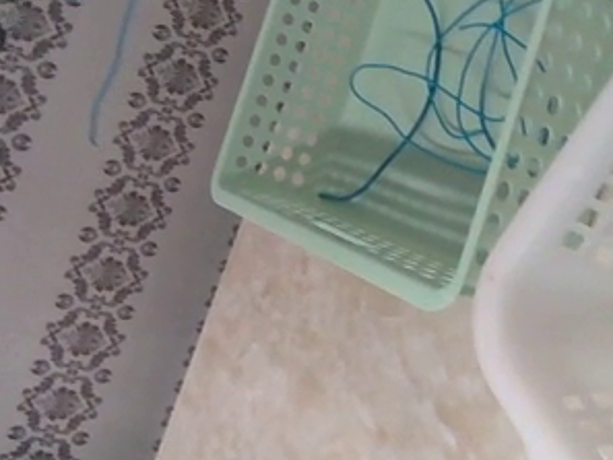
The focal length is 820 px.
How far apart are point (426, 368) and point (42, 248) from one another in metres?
0.353

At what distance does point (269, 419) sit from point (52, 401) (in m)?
0.233

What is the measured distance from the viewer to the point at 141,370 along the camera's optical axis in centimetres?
74.7

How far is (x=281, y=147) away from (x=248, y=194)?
58 millimetres

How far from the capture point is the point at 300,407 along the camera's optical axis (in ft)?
1.820

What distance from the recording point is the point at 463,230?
18.13 inches

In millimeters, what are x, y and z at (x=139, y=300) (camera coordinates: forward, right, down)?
(725, -146, 60)

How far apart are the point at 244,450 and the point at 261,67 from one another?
0.892 ft

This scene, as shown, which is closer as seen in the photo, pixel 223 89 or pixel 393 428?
pixel 393 428

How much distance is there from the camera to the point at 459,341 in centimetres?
45.0

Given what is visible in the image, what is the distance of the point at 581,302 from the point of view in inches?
11.70

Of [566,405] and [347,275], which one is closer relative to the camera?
[566,405]

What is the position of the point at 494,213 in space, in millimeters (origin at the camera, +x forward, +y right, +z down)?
(344, 80, -7)

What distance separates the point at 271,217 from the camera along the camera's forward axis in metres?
0.478

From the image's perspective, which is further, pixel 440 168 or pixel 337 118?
pixel 337 118

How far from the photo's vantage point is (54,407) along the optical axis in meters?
0.717

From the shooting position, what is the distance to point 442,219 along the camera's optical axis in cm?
47.8

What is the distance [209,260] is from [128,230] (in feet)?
0.274

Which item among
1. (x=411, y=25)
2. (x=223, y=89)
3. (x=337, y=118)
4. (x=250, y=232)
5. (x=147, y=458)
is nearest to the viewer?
(x=411, y=25)

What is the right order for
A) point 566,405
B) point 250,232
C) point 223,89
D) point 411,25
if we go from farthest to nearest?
point 223,89 > point 250,232 > point 411,25 > point 566,405

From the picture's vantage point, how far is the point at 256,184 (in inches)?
21.84

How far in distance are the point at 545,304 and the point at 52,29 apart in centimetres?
46.9

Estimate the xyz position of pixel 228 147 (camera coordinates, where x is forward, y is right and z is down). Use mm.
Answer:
(547, -53, -56)
